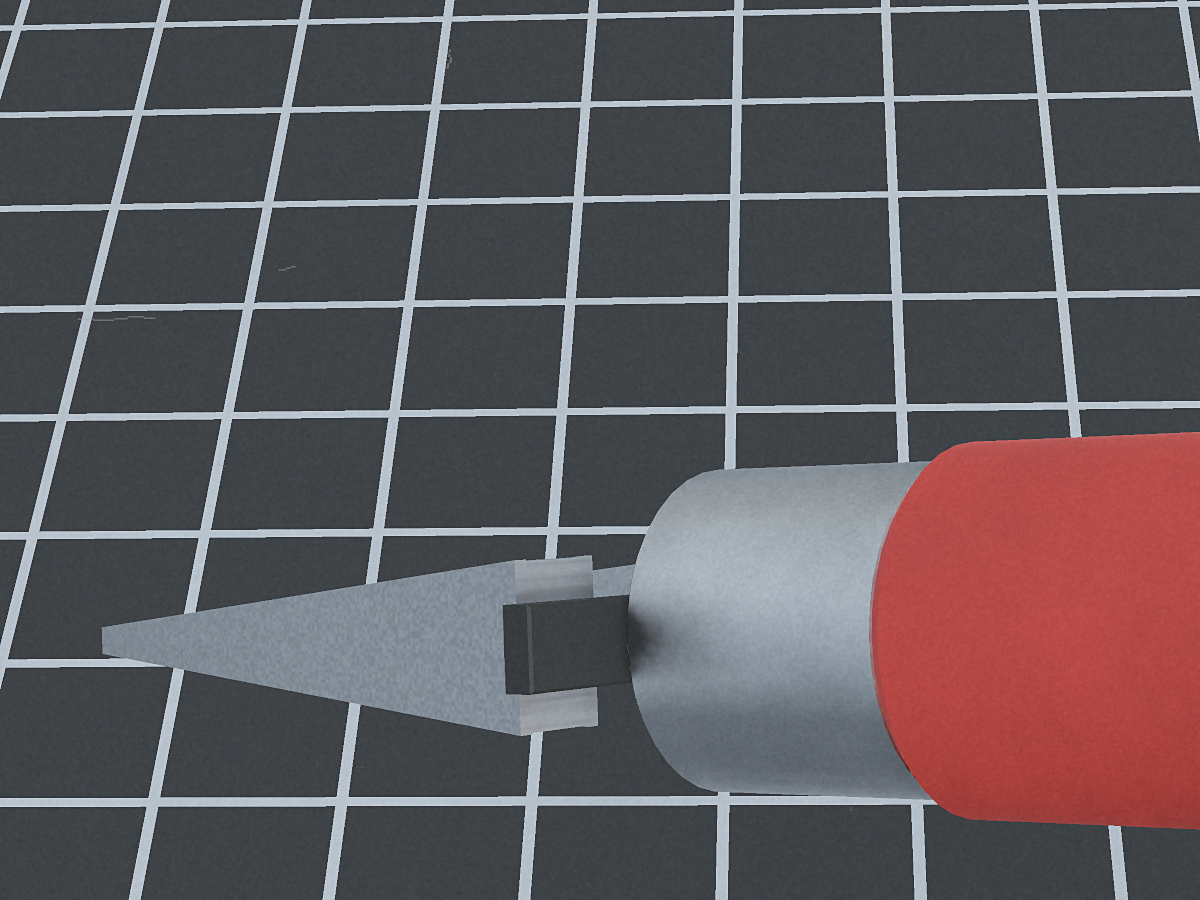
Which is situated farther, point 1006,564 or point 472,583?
point 472,583

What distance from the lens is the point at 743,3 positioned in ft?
3.677

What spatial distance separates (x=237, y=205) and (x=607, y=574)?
48.4 cm

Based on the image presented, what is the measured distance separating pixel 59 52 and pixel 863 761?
690 mm

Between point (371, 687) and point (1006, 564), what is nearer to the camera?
point (1006, 564)

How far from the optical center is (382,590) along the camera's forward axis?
1.752 feet

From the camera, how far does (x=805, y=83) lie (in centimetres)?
108.4

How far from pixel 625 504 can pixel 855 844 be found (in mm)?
147

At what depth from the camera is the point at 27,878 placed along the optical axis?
844 millimetres

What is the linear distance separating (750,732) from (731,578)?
0.026 meters

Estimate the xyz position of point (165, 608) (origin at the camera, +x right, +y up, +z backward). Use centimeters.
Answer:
(-12.8, -4.7, -91.5)

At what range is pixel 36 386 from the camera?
99.0cm

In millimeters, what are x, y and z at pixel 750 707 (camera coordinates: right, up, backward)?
(25, -42, -510)

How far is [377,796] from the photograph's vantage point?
858mm

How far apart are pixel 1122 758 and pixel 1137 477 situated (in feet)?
0.140

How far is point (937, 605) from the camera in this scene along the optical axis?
18.97 inches

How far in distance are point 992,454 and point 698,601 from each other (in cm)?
5.5

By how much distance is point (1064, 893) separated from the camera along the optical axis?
0.820 meters

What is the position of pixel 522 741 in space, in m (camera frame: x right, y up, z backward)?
(-0.022, -0.081, -0.870)

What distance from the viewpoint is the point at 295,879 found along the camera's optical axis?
838 mm
